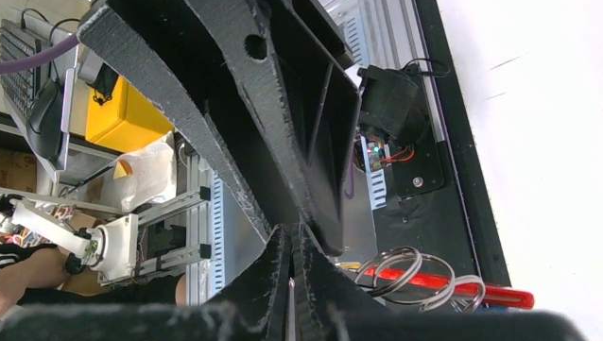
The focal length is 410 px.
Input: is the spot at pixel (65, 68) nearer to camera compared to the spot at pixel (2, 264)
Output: yep
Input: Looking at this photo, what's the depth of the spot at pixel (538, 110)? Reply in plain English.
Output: The spot at pixel (538, 110) is at a depth of 49.6 centimeters.
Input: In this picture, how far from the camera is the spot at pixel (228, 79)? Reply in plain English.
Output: Looking through the camera, the spot at pixel (228, 79) is about 16.4 centimeters away.
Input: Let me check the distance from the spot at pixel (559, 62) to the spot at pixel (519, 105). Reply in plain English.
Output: Between the spot at pixel (559, 62) and the spot at pixel (519, 105), the distance is 6.4 centimeters.
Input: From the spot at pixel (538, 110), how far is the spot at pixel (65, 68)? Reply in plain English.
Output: In the real scene, the spot at pixel (538, 110) and the spot at pixel (65, 68) are separated by 58.1 centimeters, point to point.
